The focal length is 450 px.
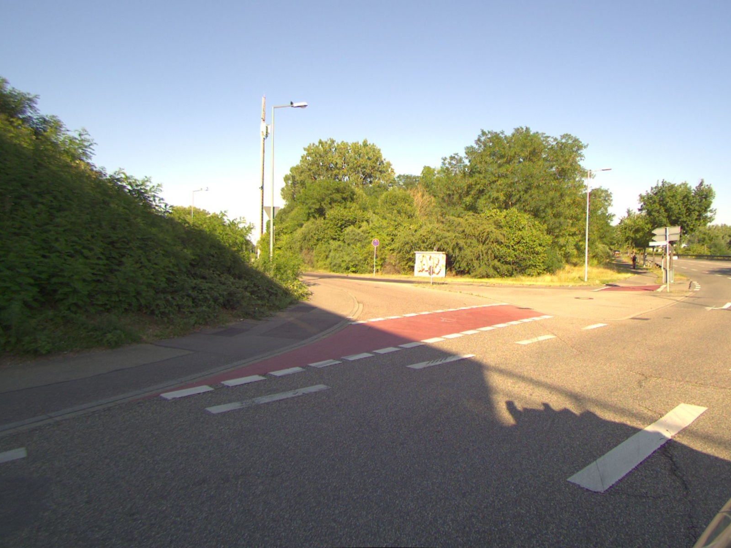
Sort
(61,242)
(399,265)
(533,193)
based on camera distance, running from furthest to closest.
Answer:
1. (533,193)
2. (399,265)
3. (61,242)

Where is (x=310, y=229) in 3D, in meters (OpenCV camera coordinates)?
(-5.63, -4.37, 47.02)

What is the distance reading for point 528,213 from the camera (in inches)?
1512

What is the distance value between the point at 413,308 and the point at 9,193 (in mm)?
9845

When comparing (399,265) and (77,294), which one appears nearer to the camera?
(77,294)

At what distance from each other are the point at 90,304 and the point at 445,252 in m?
31.0

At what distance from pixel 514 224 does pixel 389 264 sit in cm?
1125

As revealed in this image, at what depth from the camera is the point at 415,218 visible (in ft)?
149

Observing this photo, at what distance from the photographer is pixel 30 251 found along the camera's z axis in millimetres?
7303

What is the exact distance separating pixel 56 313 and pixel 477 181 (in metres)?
46.9

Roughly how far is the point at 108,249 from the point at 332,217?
37.8 metres

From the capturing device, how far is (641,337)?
29.8ft

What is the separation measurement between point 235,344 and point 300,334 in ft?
4.96

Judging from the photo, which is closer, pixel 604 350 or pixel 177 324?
pixel 604 350

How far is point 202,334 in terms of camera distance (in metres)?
8.86

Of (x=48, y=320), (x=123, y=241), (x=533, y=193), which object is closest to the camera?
(x=48, y=320)

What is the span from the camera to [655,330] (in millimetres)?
10079

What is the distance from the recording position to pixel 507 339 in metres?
8.89

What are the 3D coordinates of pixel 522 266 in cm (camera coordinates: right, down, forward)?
(1296, -56, 3681)

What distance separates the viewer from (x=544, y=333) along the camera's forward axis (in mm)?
9573

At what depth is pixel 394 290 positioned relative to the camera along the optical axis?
67.2ft

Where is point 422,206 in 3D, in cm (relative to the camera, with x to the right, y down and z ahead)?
(734, -822, 5717)

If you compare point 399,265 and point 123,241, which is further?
point 399,265
